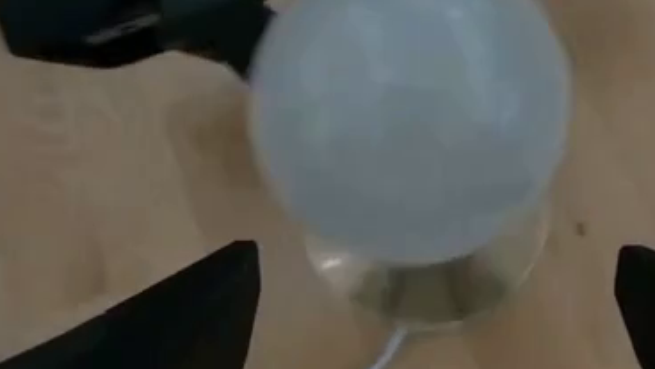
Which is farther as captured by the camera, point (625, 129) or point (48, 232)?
point (48, 232)

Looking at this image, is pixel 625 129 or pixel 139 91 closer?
pixel 625 129

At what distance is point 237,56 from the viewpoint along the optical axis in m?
0.16

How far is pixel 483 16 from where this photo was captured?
0.322 feet

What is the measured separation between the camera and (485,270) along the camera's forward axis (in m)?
0.23

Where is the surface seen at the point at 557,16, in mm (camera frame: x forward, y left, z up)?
(239, -100, 73)

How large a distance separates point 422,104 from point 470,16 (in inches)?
0.69

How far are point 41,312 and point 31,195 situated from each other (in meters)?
0.05

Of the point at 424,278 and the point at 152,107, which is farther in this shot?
the point at 152,107

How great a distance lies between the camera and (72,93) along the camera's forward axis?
0.896 ft

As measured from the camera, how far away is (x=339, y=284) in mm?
236

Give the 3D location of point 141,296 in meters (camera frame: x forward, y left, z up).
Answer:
(0.084, 0.026, -0.016)

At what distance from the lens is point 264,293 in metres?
0.24

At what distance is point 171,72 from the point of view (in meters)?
0.27

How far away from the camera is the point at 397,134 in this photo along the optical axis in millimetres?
100

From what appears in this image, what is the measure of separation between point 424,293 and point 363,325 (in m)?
0.03

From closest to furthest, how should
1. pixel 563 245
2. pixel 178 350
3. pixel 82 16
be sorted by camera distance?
pixel 178 350 < pixel 82 16 < pixel 563 245

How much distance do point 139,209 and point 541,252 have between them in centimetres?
16.9

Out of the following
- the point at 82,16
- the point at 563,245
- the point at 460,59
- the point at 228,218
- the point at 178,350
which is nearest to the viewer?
the point at 178,350

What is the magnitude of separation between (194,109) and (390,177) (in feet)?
0.58

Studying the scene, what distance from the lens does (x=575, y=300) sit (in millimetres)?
218

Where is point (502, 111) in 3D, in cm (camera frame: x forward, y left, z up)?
(9.9, -3.1, 1.3)
